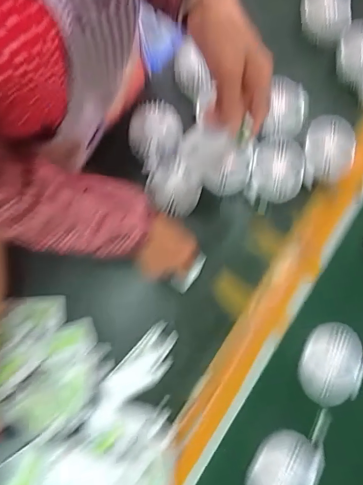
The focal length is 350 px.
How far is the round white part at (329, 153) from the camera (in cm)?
61.3
